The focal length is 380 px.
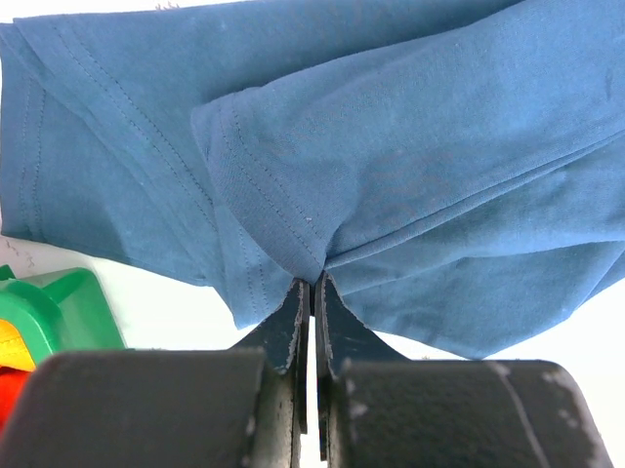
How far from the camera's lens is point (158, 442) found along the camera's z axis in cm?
3.0

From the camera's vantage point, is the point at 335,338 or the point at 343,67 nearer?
the point at 335,338

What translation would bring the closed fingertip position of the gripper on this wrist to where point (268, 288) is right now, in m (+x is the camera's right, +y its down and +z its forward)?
(-0.023, 0.008, 0.043)

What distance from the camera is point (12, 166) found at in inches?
7.23

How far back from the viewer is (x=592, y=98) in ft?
0.479

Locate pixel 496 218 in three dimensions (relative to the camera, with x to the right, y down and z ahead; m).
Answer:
(0.076, -0.007, 0.163)

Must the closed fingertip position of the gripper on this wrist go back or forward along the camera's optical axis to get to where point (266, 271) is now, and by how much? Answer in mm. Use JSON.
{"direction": "forward", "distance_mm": 42}

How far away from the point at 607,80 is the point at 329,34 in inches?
4.32

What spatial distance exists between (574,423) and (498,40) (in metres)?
0.142

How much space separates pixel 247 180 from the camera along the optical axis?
14.3cm

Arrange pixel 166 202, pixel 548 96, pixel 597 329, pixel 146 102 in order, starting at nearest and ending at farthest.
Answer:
pixel 548 96 < pixel 146 102 < pixel 166 202 < pixel 597 329

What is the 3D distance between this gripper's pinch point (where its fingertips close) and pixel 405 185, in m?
0.053

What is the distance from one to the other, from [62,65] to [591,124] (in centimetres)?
21.2

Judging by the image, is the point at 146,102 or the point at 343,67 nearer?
the point at 343,67

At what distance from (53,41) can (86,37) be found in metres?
0.012

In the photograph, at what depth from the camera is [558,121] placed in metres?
0.147

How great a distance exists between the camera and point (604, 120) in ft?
0.487

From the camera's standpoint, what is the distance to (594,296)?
21.5 centimetres

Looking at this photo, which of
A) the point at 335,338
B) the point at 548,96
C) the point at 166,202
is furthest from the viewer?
the point at 166,202

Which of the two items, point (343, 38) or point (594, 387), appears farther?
point (594, 387)

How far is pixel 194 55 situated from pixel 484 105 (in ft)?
0.386

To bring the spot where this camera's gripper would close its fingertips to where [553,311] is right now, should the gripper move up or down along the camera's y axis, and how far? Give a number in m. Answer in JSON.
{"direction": "down", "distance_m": 0.021}

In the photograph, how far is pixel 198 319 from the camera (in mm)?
216

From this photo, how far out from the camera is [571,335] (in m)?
0.223

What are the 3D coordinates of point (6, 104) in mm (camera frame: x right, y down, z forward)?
(-143, -60, 174)

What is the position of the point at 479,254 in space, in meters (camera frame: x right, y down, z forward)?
(0.074, 0.009, 0.176)

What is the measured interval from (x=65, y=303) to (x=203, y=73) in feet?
0.384
